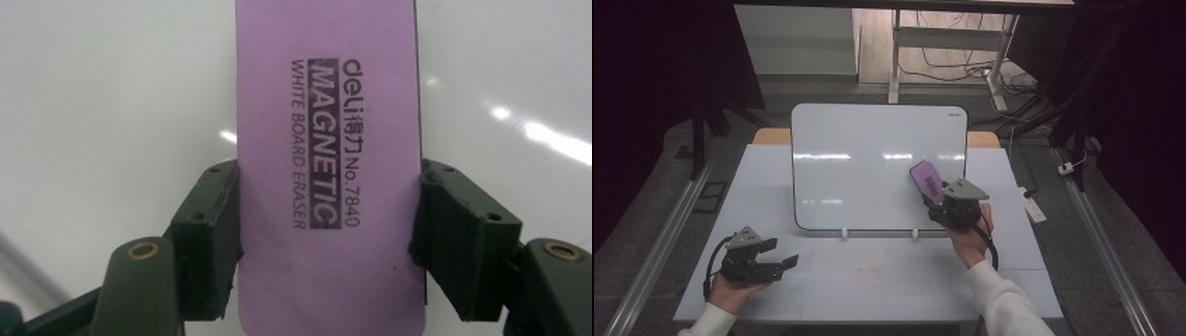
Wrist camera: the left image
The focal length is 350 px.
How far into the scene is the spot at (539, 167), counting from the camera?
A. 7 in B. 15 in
A. 7 in

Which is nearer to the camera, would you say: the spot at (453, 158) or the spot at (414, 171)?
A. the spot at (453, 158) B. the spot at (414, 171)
B. the spot at (414, 171)

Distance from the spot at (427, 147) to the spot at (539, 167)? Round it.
2 in.

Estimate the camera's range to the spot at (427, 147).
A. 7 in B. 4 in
A. 7 in

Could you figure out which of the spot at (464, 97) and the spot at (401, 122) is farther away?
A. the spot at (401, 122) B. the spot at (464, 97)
B. the spot at (464, 97)

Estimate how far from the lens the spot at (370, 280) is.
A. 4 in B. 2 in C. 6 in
A. 4 in

